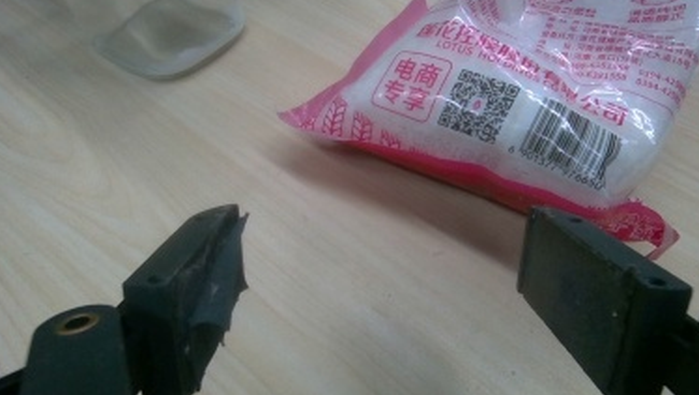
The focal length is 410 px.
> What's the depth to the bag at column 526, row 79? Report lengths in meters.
0.142
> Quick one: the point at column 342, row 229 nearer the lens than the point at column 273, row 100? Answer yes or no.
yes
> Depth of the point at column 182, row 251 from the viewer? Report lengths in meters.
0.069
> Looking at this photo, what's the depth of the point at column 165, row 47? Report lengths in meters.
0.223
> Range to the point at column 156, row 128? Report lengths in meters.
0.192
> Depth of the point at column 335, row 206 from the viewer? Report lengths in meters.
0.172
